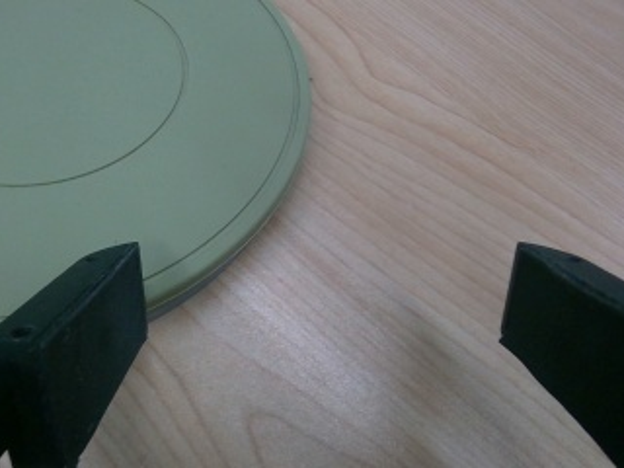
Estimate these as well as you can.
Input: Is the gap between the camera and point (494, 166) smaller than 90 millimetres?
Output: no
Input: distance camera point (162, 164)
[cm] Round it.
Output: roughly 11 centimetres
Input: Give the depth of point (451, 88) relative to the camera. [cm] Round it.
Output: roughly 17 centimetres
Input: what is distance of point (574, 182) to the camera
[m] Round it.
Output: roughly 0.16 metres
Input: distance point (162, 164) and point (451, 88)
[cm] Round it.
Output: roughly 12 centimetres
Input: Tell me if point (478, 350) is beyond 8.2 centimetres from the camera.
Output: yes
